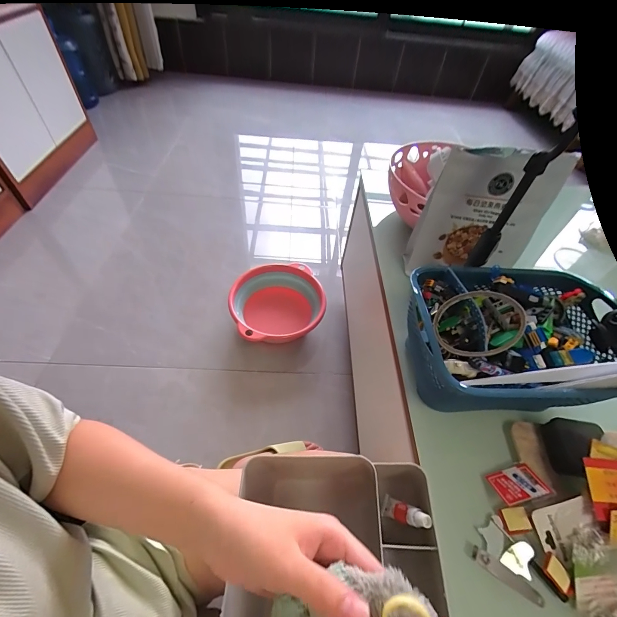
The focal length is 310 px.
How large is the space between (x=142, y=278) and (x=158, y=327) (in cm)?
22.6

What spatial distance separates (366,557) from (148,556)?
10.80 inches

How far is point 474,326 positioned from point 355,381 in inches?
19.82

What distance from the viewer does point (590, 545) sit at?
0.292 metres

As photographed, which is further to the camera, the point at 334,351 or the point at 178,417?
the point at 334,351

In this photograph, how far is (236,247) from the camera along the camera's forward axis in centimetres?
112.4

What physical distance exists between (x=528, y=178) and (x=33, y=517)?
535 mm

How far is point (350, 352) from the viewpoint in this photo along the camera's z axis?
2.931 ft

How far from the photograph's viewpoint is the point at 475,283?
0.402 m

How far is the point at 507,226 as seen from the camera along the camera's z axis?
47.3 centimetres

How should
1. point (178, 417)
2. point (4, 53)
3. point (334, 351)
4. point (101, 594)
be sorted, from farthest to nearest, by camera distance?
point (4, 53) > point (334, 351) > point (178, 417) > point (101, 594)

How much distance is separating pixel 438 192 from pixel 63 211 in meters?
1.569

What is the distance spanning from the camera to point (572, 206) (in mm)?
806

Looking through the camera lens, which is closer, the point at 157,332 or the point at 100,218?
the point at 157,332

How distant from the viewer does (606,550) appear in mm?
290

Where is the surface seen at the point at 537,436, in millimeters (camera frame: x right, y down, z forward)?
(274, 154, 377)

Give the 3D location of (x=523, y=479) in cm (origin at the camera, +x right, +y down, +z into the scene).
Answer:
(23.4, 18.6, 34.2)

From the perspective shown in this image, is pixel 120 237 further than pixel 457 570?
Yes

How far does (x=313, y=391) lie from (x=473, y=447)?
0.509 metres

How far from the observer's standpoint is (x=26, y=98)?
4.192ft

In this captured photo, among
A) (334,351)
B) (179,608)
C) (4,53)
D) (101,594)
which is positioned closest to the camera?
(101,594)

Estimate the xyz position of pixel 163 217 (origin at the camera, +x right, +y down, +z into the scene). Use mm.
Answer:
(-612, -382, 1323)

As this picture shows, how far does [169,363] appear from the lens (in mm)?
867
